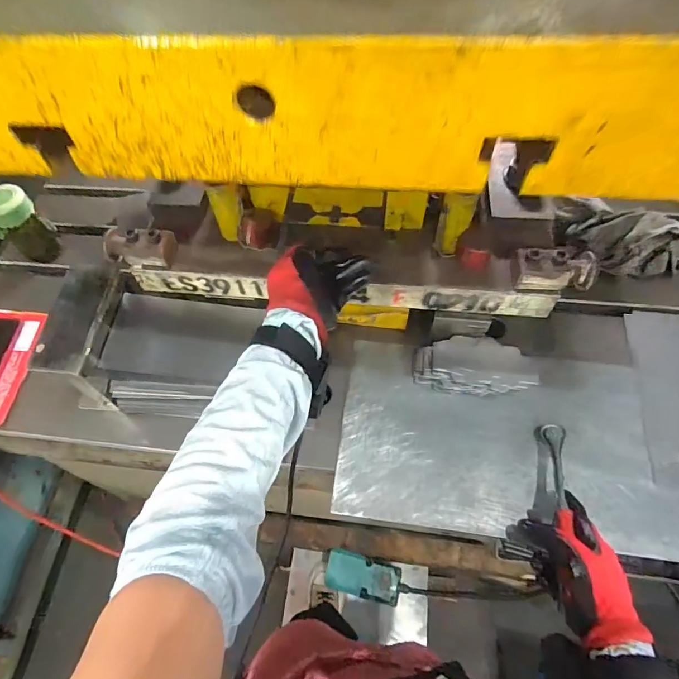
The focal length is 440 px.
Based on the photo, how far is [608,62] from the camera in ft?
0.73

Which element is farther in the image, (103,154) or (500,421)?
(500,421)

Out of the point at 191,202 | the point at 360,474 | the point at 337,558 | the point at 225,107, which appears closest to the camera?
the point at 225,107

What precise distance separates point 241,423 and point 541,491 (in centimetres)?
42.5

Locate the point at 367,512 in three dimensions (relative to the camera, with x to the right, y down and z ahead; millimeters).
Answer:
(35, 223, 561)

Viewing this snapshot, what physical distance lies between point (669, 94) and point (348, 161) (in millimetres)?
166

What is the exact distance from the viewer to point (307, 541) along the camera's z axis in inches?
48.30

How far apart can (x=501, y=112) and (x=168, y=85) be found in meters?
0.18

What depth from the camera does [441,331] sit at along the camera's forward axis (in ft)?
2.10

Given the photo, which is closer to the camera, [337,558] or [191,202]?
[191,202]

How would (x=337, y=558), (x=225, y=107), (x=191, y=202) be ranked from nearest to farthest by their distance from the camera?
(x=225, y=107)
(x=191, y=202)
(x=337, y=558)

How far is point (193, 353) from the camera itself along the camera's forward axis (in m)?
0.66

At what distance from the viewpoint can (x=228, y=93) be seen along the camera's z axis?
25.4 centimetres

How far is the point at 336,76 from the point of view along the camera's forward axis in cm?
23.9

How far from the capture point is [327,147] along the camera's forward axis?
277mm

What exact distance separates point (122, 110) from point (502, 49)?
215 mm

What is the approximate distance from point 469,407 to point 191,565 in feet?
1.55

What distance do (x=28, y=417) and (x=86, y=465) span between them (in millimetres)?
349

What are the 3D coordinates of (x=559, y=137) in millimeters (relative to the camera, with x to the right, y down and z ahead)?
(121, -112, 257)

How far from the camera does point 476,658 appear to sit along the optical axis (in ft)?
3.95

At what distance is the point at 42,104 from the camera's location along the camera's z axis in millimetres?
273

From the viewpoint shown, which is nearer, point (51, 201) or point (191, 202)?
point (191, 202)

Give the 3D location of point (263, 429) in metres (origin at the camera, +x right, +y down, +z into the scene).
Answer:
(-0.060, 0.072, 0.346)
